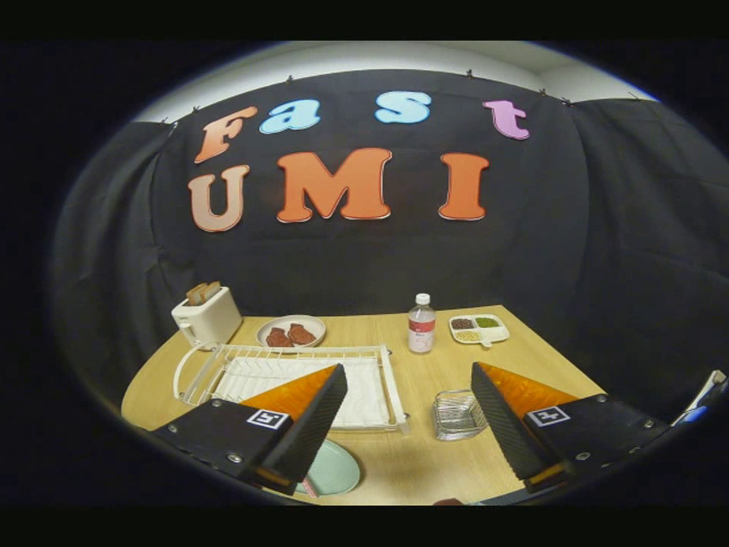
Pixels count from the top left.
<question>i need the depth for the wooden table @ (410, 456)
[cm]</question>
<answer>27.7 cm.</answer>
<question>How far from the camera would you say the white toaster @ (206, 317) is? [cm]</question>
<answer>52.9 cm.</answer>
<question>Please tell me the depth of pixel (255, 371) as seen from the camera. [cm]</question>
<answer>49.2 cm.</answer>
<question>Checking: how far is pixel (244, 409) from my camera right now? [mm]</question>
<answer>75 mm.</answer>
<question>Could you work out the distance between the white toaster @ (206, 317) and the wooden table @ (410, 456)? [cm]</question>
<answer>56.2 cm.</answer>
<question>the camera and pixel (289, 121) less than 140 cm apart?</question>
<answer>Yes.</answer>
